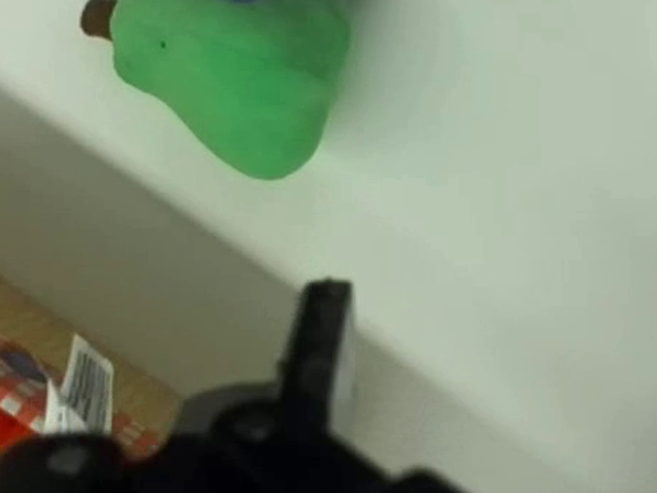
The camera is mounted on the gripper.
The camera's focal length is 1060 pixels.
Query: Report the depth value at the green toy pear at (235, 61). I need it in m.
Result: 0.33 m
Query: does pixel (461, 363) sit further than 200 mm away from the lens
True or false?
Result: true
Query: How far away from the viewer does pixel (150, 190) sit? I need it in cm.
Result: 41 cm
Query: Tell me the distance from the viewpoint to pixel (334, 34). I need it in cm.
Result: 34 cm
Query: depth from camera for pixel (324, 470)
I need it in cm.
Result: 11 cm
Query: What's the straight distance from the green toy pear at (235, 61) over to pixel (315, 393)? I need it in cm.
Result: 22 cm
